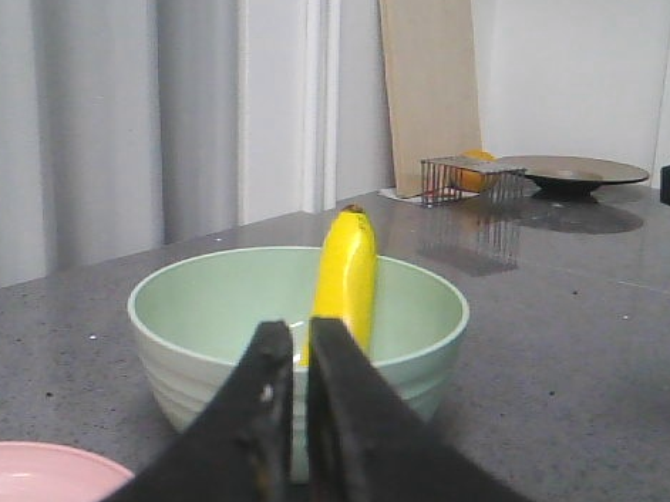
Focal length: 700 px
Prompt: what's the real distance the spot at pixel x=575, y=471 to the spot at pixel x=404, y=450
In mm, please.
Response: 401 millimetres.

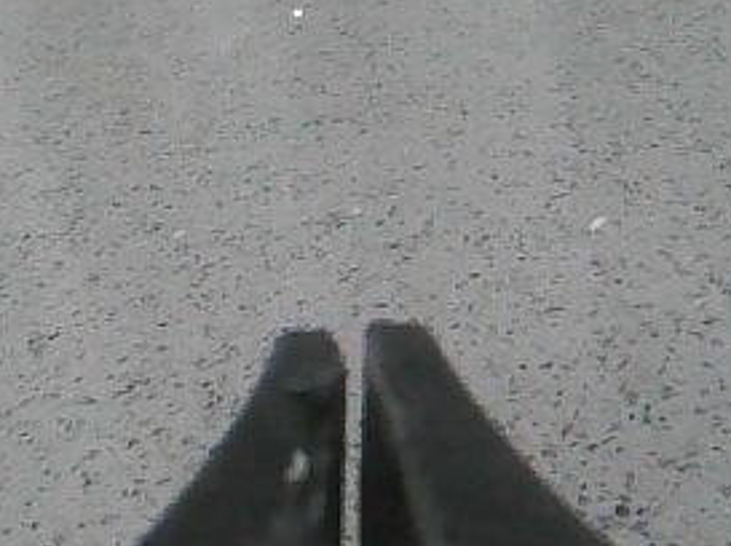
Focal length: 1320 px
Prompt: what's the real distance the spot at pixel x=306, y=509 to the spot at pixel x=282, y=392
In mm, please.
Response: 18 millimetres.

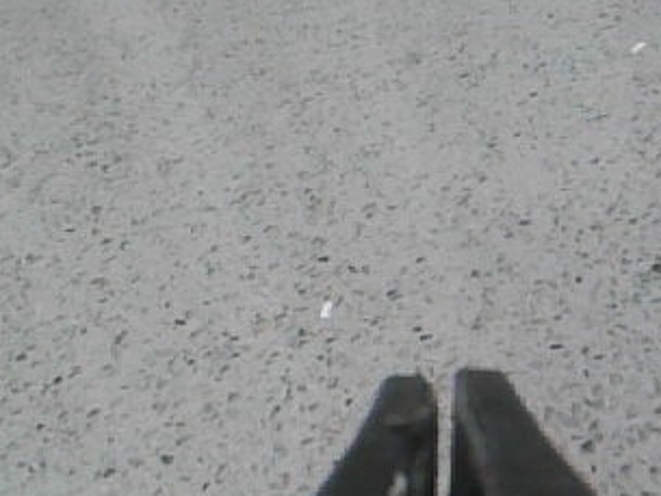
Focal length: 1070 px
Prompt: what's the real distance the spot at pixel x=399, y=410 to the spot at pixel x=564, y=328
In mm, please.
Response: 104 millimetres.

